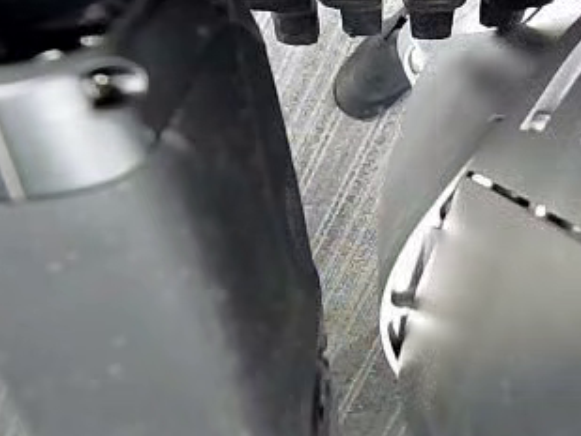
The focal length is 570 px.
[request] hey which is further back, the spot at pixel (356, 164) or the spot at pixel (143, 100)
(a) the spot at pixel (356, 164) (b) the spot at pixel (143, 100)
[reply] (a) the spot at pixel (356, 164)
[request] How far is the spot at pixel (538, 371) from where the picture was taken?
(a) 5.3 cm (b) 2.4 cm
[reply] (a) 5.3 cm
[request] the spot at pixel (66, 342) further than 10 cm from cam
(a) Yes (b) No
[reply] (b) No
